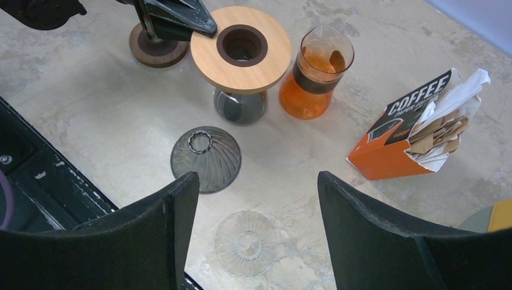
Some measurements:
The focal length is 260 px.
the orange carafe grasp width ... 6.3 cm
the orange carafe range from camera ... 39.1 cm
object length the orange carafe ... 14.2 cm
